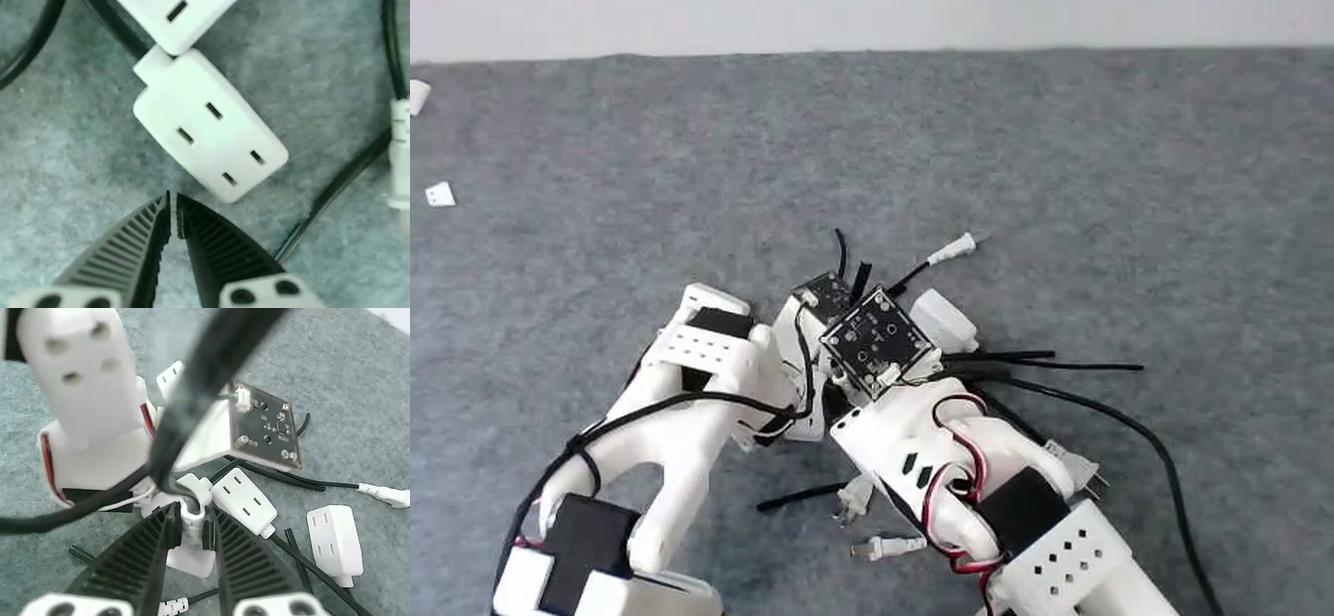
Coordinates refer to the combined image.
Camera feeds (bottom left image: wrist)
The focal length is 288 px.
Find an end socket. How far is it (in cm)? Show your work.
Pixel: (331, 542)
Opposite edges: (325, 505), (345, 587)
Size in the image = √((345 − 325)² + (587 − 505)²) = 84 px
True size ≈ 5.9 cm
Distance from the camera = focal length × true size / size in the image = 288 × 5.9 / 84 = 20.2 cm
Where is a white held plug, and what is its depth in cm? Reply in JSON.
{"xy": [192, 523], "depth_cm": 12.2}
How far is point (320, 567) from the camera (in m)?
0.219
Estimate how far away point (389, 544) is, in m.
0.240
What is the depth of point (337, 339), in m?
0.334
